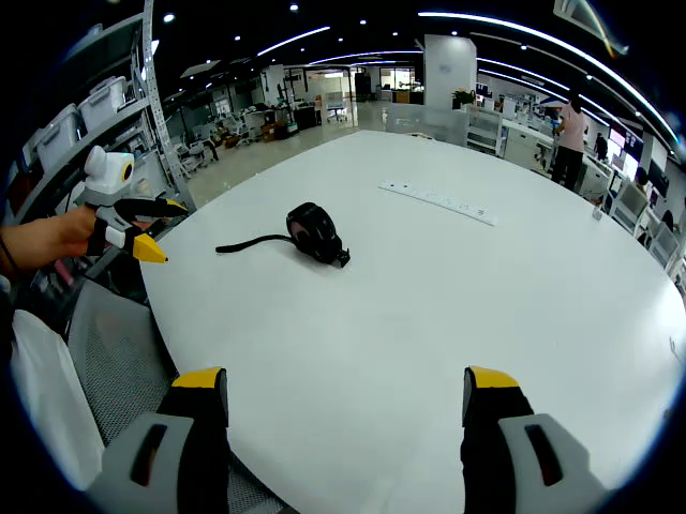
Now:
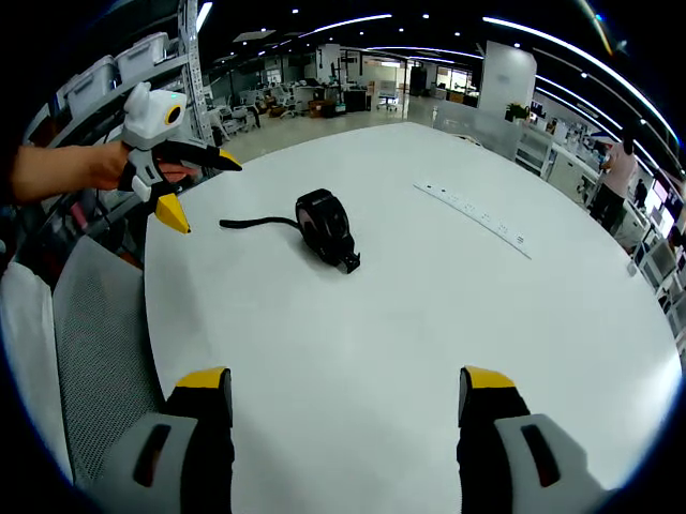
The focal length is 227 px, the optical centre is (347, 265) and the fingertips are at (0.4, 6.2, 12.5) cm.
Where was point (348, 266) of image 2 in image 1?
[341, 261]
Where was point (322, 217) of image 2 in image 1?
[312, 225]
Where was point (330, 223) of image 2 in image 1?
[320, 228]
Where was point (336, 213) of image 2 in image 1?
[323, 219]
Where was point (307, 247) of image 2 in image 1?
[301, 254]
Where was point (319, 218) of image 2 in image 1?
[311, 226]
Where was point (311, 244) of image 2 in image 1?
[305, 250]
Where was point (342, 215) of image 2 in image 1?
[328, 220]
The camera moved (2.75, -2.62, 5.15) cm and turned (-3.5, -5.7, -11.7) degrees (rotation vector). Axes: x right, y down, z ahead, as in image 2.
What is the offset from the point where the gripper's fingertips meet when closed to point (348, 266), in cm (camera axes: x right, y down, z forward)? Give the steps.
Same point in image 1: (341, 261)
Lens distortion: small
With the camera's turn undone = (341, 261) rotated by (3.5, 5.7, 11.7) degrees = (366, 248)
Disparity in x = 366 - 348 = 18 px
Pixels from centre = 366 - 347 = 19 px
Depth = (focal length * move right - pixels from centre * move ahead) / disparity = (227 * 2.75 - 19 * 5.15) / 18 = (624.25 - 97.85) / 18 = 526.4 / 18 = 29.2 cm
Right of the camera = (x - centre x) * depth / focal length = (348 - 347) * 29.2 / 227 = 0.1 cm
Down from the camera = (y - centre y) * depth / focal length = (266 - 265) * 29.2 / 227 = 0.1 cm
From the fingertips = (right, down, depth) - fingertips = (0.1, 0.1, 29.2) - (0.4, 6.2, 12.5) = (-0.3, -6.1, 16.7) cm
Between the fingers? no
